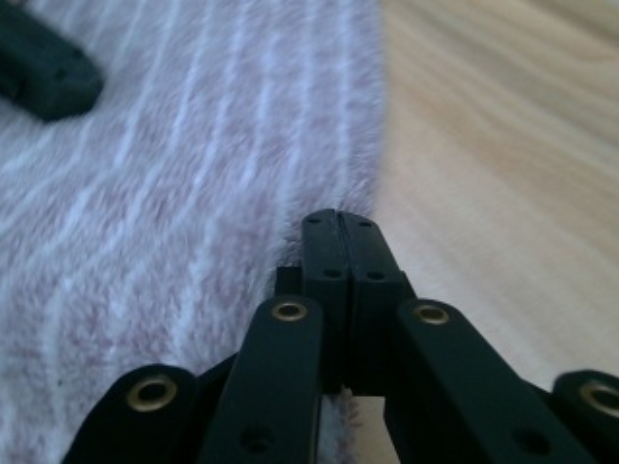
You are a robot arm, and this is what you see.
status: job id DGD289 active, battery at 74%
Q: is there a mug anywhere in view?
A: no, there's no mug in view.
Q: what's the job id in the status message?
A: it's DGD289
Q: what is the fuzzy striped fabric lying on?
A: it's lying on a light wood-grain surface.
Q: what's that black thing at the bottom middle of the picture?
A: it's a black robot gripper with its two fingers closed together.
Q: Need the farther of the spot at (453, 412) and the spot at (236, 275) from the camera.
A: spot at (236, 275)
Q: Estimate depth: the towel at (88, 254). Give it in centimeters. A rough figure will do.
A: 10
